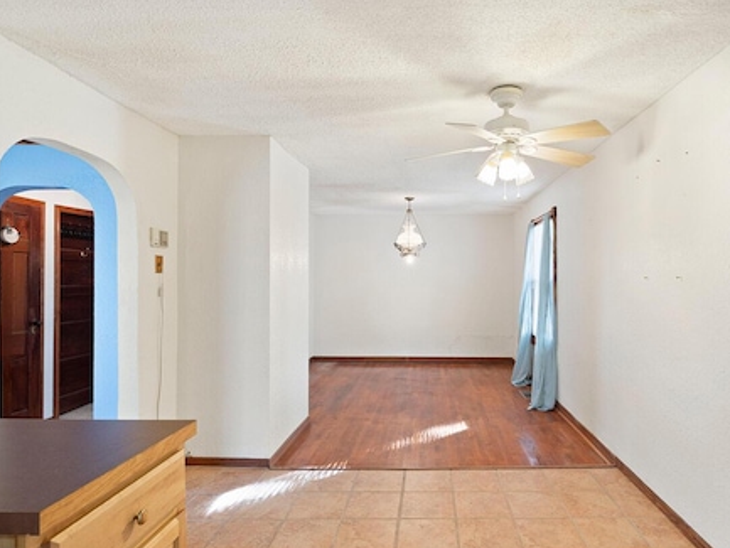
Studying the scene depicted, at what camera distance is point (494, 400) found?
5.10 meters

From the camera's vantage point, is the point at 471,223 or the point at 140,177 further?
the point at 471,223

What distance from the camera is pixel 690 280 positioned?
7.10 feet

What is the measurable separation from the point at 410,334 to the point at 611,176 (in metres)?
4.75

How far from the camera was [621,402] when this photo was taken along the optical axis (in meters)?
3.03

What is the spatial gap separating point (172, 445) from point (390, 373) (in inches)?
215

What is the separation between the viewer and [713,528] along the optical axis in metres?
1.96

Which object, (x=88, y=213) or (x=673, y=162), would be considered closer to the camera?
(x=673, y=162)

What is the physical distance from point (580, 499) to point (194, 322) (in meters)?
2.76

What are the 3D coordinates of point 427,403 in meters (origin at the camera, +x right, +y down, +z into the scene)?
(0.69, 1.38, 5.06)

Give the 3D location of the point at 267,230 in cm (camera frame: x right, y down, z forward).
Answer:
(-65, -30, 346)

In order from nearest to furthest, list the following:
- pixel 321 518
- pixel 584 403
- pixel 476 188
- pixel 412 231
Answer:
1. pixel 321 518
2. pixel 584 403
3. pixel 476 188
4. pixel 412 231

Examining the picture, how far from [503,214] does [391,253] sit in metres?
1.84

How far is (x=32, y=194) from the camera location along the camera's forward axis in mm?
4719

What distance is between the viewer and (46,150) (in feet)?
11.3

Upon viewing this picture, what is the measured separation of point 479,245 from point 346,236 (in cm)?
210

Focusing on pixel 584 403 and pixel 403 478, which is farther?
pixel 584 403

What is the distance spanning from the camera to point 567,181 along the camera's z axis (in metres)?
4.26

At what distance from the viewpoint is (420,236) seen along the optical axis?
23.2ft

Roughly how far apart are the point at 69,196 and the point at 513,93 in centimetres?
440

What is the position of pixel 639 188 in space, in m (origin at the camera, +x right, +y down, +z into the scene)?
(1.68, -0.53, 2.73)

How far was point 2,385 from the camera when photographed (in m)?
4.38

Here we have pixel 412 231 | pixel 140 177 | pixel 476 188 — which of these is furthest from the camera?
pixel 412 231
